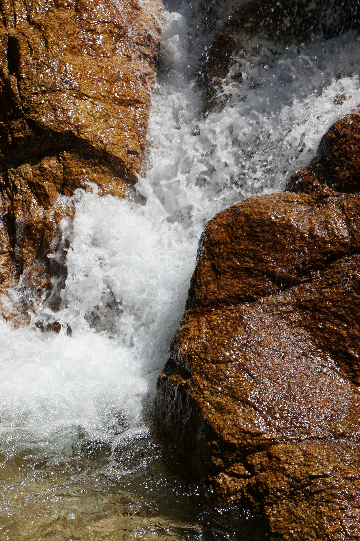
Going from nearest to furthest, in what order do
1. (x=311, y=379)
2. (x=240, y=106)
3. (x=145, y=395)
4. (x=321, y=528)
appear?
(x=321, y=528) → (x=311, y=379) → (x=145, y=395) → (x=240, y=106)

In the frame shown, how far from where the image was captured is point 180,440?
3076 millimetres

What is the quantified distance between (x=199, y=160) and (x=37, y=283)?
1.77 m

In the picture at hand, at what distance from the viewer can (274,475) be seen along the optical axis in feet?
8.74

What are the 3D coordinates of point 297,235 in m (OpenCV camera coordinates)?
(0.66, -0.19, 3.29)

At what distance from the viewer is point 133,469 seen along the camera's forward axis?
307 centimetres

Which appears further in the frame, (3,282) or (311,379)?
(3,282)

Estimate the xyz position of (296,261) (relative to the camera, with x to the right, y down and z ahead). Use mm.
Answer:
(647, -45, 3274)

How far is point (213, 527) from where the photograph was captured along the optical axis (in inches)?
104

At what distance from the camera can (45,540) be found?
2.49 meters

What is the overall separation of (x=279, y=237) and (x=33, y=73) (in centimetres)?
248

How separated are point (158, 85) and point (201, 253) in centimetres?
256

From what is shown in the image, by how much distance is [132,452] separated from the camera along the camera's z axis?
322 cm

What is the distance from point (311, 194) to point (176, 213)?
4.88ft

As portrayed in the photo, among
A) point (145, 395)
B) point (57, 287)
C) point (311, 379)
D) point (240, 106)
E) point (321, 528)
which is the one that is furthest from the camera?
point (240, 106)

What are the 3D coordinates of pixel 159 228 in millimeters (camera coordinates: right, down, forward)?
(-168, -343, 4694)

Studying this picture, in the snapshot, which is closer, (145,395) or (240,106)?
(145,395)

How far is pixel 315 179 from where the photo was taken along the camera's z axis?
3.62 meters

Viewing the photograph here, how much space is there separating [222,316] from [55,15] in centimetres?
312

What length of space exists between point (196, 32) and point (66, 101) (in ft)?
6.49

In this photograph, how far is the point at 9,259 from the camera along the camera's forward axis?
4521 millimetres

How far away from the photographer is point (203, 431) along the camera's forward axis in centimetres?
286

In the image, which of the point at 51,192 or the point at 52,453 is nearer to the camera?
the point at 52,453
